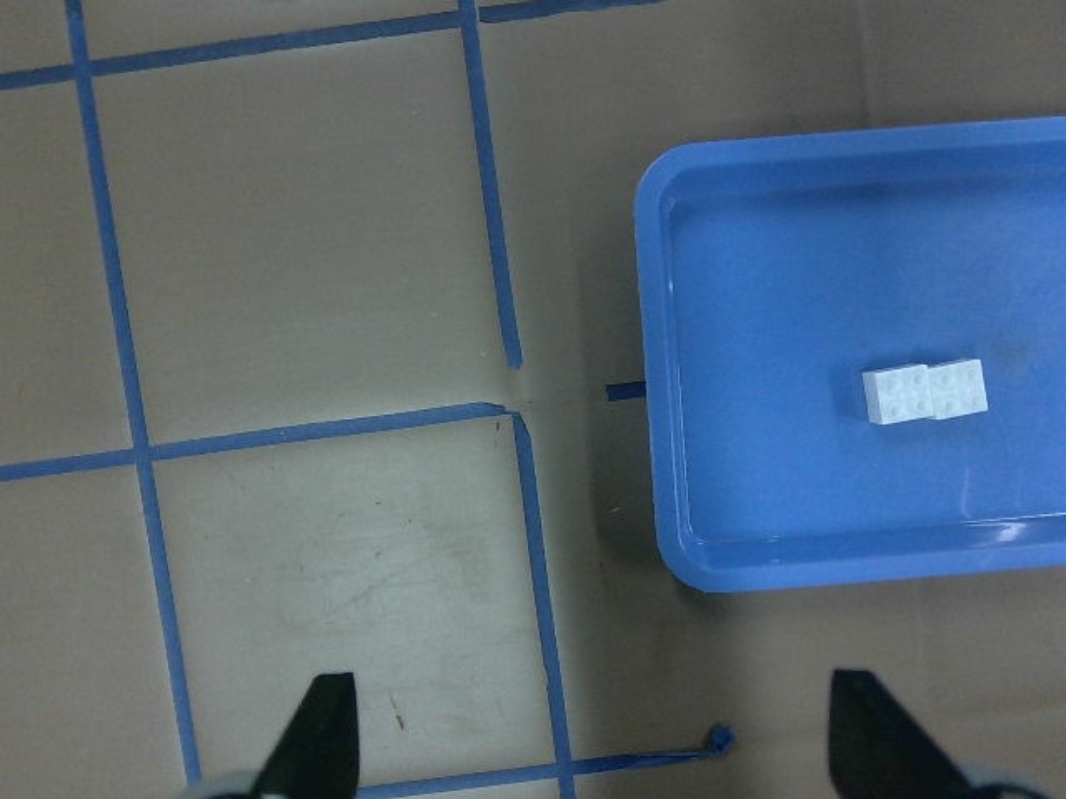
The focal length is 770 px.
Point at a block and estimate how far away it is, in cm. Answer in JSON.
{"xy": [896, 392], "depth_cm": 46.6}
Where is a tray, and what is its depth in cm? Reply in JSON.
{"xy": [808, 262], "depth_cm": 48.0}
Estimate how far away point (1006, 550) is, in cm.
46.1
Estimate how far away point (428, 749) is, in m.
0.500
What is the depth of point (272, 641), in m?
0.496
